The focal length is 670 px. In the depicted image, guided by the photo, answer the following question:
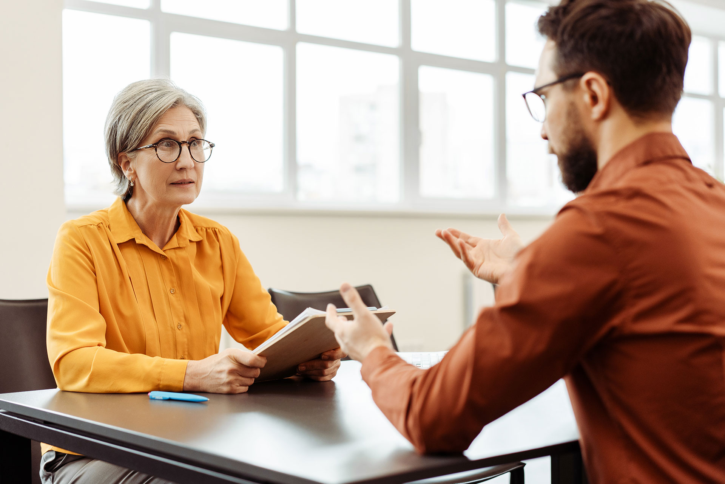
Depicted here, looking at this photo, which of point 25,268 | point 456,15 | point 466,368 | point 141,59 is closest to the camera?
point 466,368

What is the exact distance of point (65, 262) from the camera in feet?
5.19

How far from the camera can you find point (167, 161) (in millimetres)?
1828

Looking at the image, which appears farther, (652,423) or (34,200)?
(34,200)

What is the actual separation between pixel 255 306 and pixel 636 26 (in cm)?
134

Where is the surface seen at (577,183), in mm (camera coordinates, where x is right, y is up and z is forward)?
(341, 93, 1062)

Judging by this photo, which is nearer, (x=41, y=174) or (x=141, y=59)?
(x=41, y=174)

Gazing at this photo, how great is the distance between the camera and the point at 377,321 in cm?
107

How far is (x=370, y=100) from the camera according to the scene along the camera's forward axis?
475 cm

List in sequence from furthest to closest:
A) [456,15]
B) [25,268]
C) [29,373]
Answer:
1. [456,15]
2. [25,268]
3. [29,373]

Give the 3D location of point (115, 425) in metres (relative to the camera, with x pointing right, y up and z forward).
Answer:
(-0.41, -0.30, 1.10)

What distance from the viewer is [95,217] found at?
1736mm

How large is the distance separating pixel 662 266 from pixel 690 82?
20.4 feet

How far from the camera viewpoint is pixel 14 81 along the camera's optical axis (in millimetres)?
3102

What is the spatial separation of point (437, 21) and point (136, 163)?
3670 mm

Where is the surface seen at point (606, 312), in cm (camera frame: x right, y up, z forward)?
(32, -9, 87)

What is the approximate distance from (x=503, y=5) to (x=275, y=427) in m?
4.76

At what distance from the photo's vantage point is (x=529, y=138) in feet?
17.8

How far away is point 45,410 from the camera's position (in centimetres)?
121

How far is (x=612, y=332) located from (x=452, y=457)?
0.90 ft

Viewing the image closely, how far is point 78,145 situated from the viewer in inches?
148

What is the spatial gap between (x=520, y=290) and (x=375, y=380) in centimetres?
27

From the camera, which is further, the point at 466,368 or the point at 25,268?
the point at 25,268
